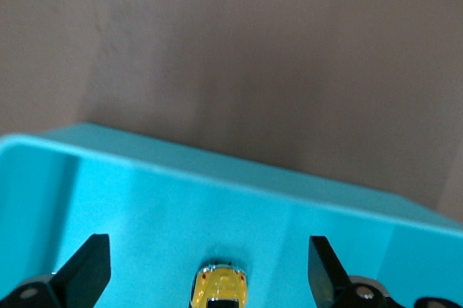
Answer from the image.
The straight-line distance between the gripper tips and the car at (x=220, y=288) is 11.5 cm.
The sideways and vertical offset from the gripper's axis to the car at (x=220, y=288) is 0.2 cm right and 7.8 cm down.
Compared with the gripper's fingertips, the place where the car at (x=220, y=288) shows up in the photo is lower.
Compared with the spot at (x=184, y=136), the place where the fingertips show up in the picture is lower.
